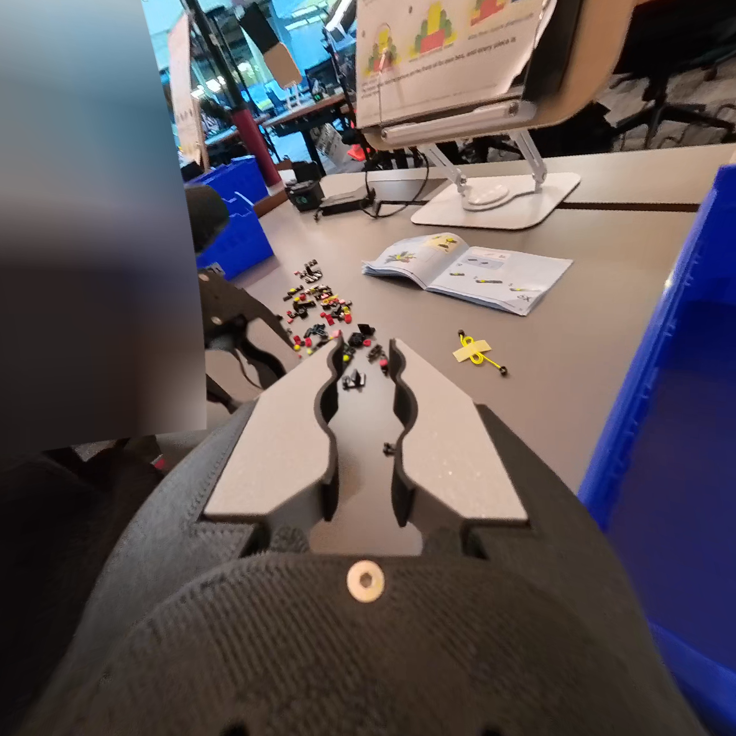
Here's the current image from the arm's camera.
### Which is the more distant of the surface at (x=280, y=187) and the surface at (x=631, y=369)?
the surface at (x=280, y=187)

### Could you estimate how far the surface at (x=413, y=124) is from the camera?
approximately 16.3 inches

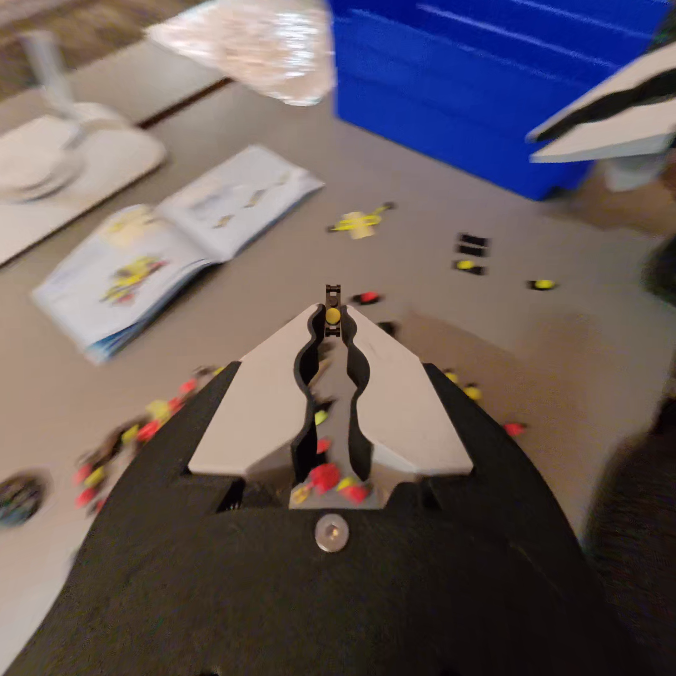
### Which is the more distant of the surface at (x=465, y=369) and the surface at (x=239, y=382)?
the surface at (x=465, y=369)

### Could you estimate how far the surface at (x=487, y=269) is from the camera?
approximately 10.8 inches

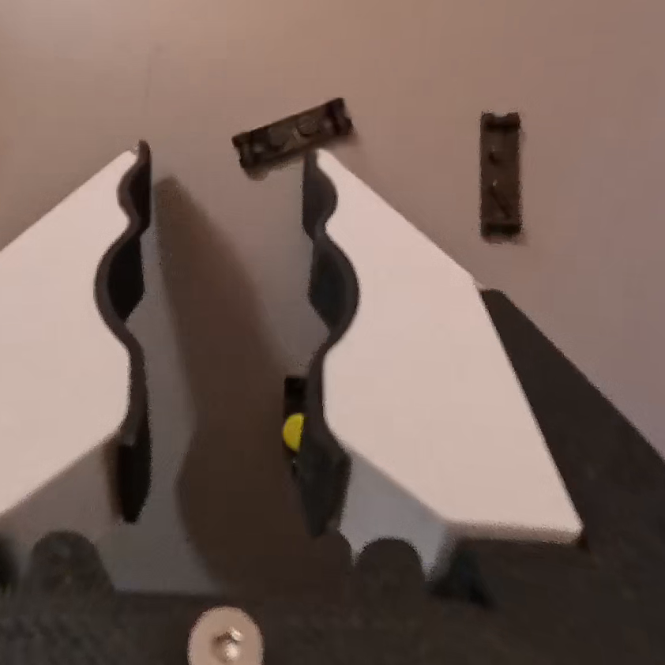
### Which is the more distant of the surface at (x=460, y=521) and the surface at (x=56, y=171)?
the surface at (x=56, y=171)

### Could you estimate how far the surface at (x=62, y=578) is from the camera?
approximately 2.3 inches

